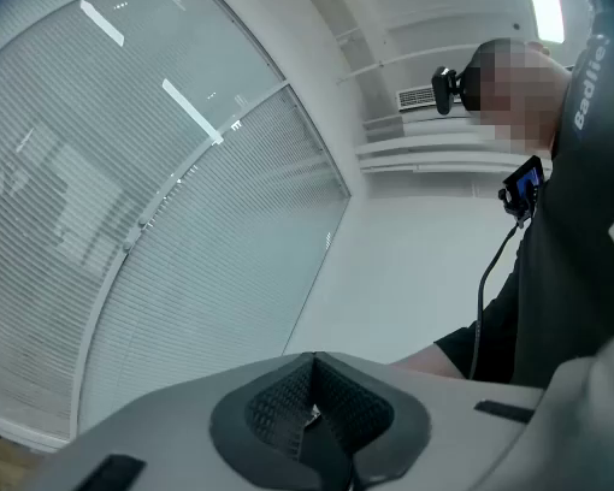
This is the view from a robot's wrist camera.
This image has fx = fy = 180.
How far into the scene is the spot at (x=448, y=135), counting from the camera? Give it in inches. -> 39.7 in
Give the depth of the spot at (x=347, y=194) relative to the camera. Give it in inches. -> 61.7 in
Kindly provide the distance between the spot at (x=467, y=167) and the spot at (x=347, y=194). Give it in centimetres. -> 100.6 cm
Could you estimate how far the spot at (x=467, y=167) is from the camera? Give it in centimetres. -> 107.3 cm
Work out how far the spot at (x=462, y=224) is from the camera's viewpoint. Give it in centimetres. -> 112.0 cm
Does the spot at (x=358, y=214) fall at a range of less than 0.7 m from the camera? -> No
